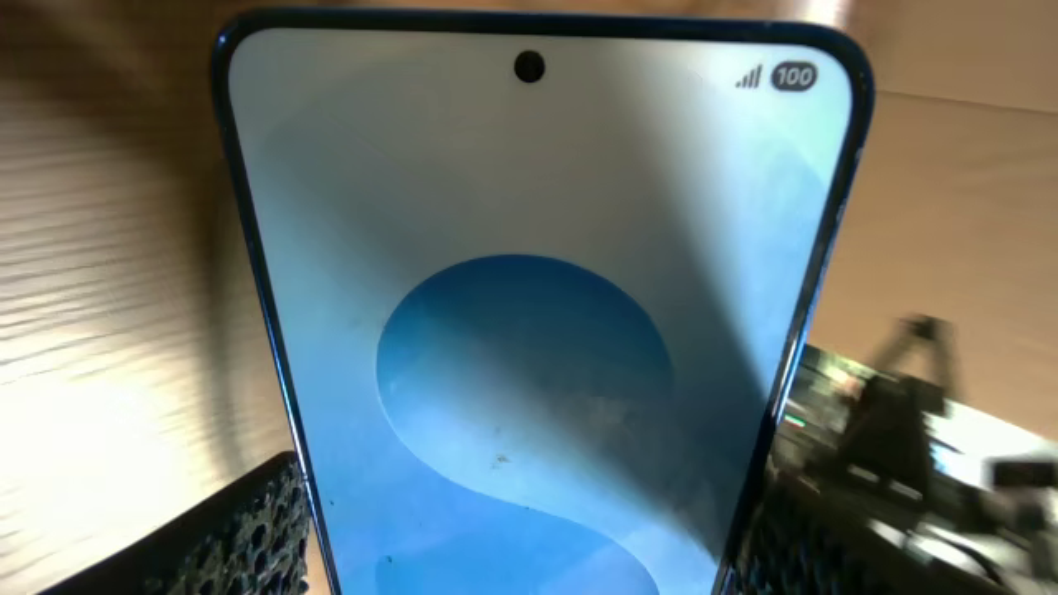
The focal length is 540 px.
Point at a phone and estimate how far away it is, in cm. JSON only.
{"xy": [541, 189], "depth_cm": 7.0}
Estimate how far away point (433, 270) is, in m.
0.075
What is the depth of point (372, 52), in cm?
6.4
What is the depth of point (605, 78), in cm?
6.4
